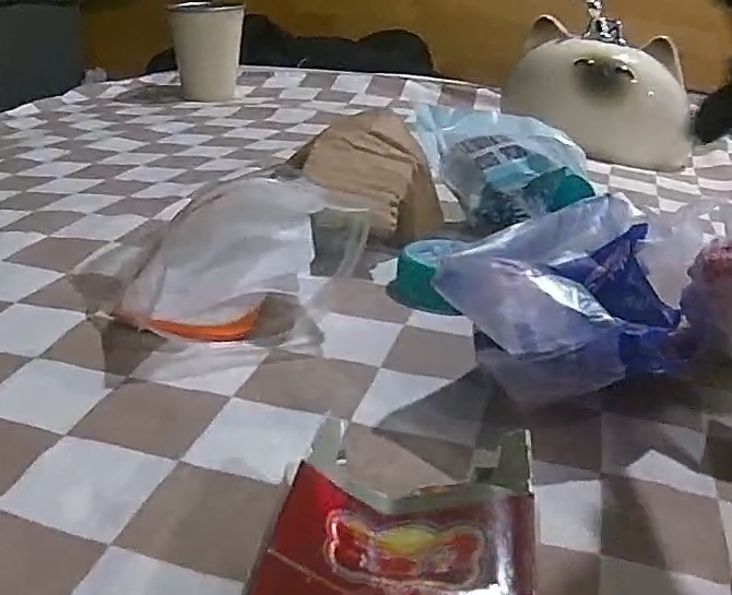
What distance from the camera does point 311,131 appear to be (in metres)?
0.69

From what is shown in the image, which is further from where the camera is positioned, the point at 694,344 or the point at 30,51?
the point at 30,51

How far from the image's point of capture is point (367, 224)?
1.149ft

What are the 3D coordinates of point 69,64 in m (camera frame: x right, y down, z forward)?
(-0.643, -0.558, 1.729)

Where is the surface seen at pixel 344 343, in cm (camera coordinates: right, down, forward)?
(-0.8, 1.7, 30.1)

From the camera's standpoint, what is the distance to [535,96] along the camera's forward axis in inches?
27.79

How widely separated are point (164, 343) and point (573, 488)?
0.15 metres

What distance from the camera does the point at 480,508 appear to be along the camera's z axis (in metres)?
0.16

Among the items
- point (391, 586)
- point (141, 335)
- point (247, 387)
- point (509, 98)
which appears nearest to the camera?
point (391, 586)

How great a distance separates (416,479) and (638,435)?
8.5cm

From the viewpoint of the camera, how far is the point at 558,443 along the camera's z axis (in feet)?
0.81

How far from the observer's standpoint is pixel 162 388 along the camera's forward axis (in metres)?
0.26

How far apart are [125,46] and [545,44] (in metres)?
1.34

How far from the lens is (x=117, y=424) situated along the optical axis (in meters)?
0.24

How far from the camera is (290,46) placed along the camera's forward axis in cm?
147.4

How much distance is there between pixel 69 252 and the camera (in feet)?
1.24

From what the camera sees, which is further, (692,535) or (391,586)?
(692,535)

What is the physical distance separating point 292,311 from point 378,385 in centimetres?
6.5

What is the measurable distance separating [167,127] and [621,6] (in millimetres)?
1207

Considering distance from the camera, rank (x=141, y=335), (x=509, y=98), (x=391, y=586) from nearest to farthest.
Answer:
(x=391, y=586), (x=141, y=335), (x=509, y=98)

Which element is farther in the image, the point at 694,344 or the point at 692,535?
the point at 694,344

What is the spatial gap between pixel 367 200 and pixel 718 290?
166mm

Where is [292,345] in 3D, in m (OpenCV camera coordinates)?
(-0.027, 0.017, 0.295)
